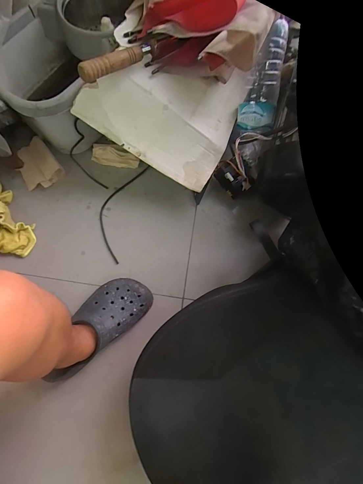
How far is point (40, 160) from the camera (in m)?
0.714
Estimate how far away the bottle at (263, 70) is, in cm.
69.6
